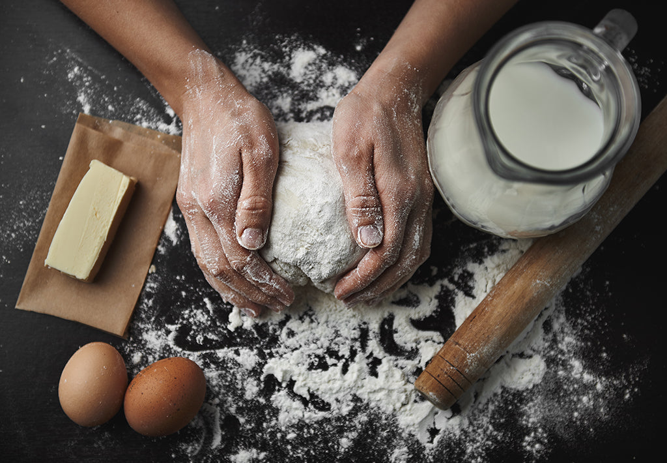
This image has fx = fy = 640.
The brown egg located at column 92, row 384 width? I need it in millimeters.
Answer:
46 millimeters
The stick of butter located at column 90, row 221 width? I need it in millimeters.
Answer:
39 millimeters
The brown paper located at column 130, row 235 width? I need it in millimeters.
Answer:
85 millimeters
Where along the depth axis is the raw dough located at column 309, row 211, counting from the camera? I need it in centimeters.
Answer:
40.9 centimeters
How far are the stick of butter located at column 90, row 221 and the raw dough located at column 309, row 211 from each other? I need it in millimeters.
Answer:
168 millimeters
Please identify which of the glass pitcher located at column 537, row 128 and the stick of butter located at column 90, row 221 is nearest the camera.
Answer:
The glass pitcher
